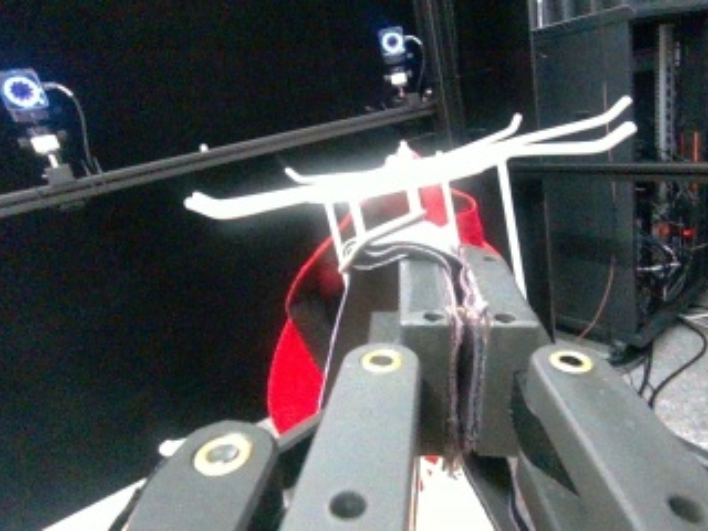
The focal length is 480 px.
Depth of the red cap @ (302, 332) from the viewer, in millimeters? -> Estimated at 406 millimeters.
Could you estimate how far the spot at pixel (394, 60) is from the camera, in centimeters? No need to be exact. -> I'd say 139 centimeters.
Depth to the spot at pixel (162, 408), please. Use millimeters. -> Roughly 1293 millimeters.
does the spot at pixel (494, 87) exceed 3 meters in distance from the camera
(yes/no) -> no
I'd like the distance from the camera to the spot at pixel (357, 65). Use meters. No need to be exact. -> 1.35 meters or so.
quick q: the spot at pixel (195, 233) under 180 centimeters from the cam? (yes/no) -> yes
